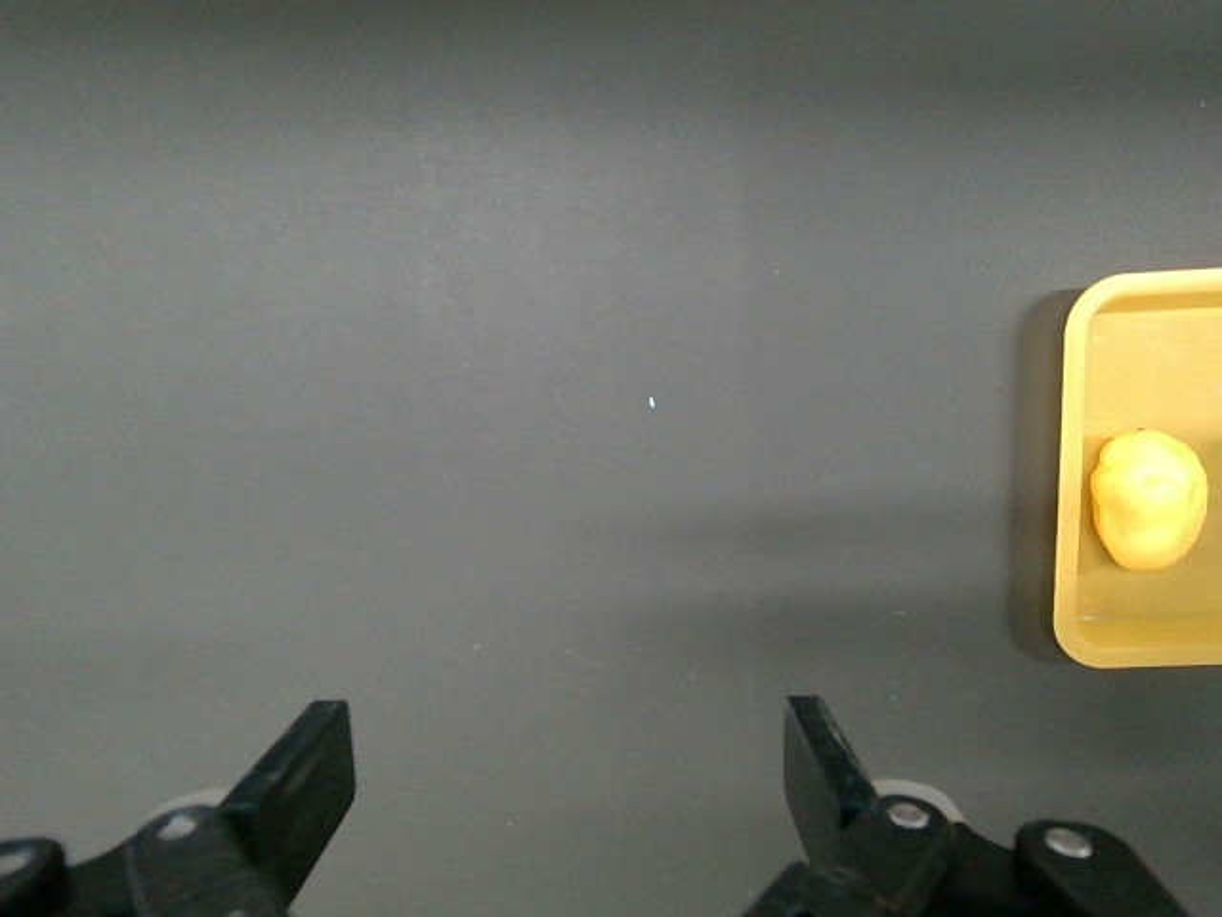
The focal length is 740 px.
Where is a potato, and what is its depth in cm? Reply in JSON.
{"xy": [1146, 497], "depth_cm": 46.0}
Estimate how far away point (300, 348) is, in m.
0.517
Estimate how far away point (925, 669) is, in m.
0.536
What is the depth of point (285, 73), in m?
0.490
